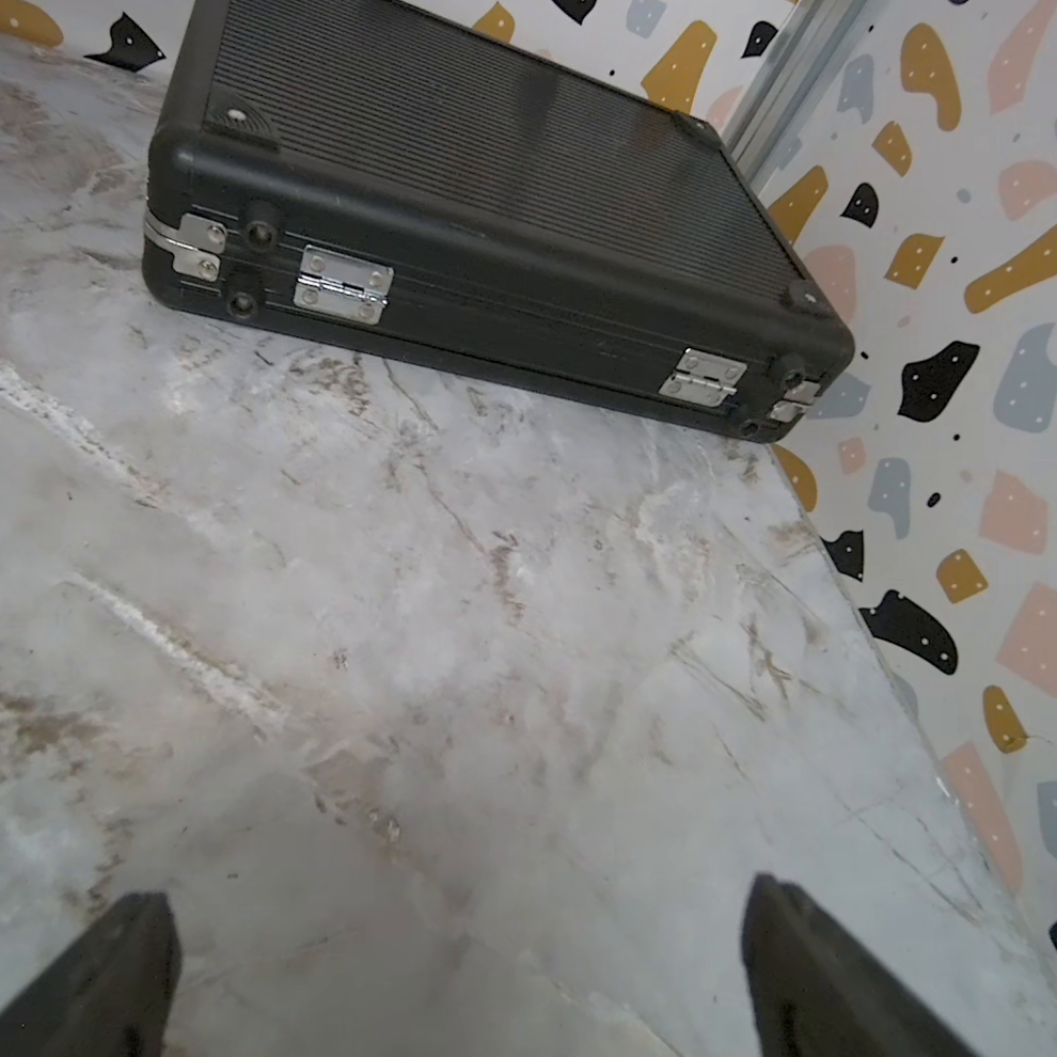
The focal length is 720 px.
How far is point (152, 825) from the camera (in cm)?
16.4
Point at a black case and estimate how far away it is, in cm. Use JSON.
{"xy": [416, 195], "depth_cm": 25.8}
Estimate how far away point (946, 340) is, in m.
0.356
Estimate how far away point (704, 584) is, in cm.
28.0
